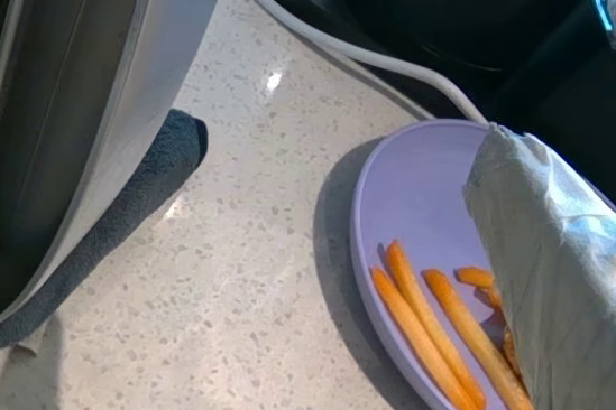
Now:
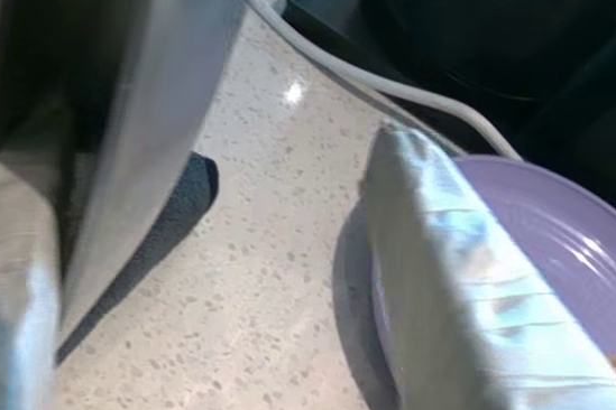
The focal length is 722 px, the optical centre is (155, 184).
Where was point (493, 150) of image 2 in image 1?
[461, 115]
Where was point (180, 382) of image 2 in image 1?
[173, 321]
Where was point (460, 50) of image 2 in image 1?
[432, 23]
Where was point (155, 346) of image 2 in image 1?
[150, 289]
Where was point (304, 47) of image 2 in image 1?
[286, 19]
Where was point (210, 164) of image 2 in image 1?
[199, 124]
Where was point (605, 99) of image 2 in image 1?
[566, 67]
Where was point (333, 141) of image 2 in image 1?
[314, 107]
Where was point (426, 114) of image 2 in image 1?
[400, 82]
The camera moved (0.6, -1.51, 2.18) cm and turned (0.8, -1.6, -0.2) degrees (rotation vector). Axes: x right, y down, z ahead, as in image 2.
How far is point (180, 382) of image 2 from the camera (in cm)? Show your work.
Match in image 1: (173, 321)
Lens distortion: small
Without the rotation = (173, 321) rotated by (-0.8, 1.6, 0.2) degrees = (193, 332)
Shift in y = 332 - 382 = -50 px
Pixels from centre = 332 - 184 = 148 px
Depth = (focal length × move down - pixels from centre × move ahead) / shift = (722 × (-1.51) - 148 × 2.18) / (-50) = (-1090.22 - 322.64) / (-50) = -1412.86 / (-50) = 28.3 cm
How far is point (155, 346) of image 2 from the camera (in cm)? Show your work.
Match in image 1: (150, 289)
Lens distortion: small
Without the rotation = (150, 289) rotated by (-0.8, 1.6, 0.2) degrees = (170, 299)
Shift in y = 299 - 346 = -47 px
Pixels from centre = 299 - 184 = 115 px
Depth = (focal length × move down - pixels from centre × move ahead) / shift = (722 × (-1.51) - 115 × 2.18) / (-47) = (-1090.22 - 250.7) / (-47) = -1340.92 / (-47) = 28.5 cm
